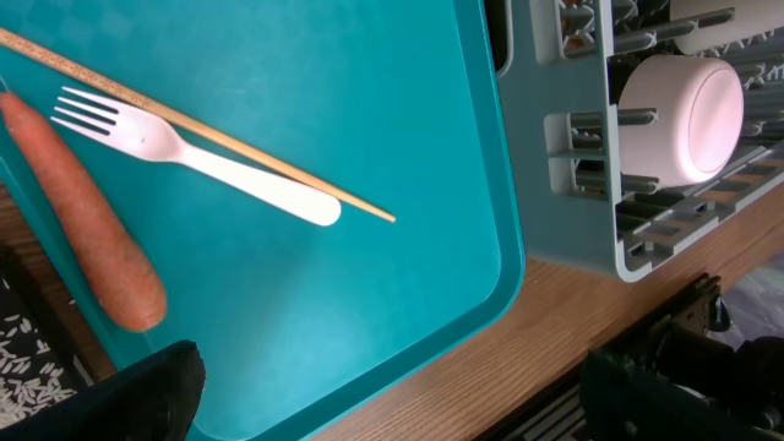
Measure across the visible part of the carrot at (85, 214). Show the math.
Actual size ~ 12.7 cm
Edge pixels: (20, 99), (150, 328)
Apparent size = sqrt((150 - 20)**2 + (328 - 99)**2) = 263 px
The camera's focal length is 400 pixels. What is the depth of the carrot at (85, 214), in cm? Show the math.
Distance from the camera = focal length * actual size / apparent size = 400 * 12.7 / 263 = 19.3 cm
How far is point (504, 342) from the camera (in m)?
0.39
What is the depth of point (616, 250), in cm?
27.8
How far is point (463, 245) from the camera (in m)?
0.34
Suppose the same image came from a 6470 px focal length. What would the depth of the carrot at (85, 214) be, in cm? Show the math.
Distance from the camera = focal length * actual size / apparent size = 6470 * 12.7 / 263 = 312.4 cm
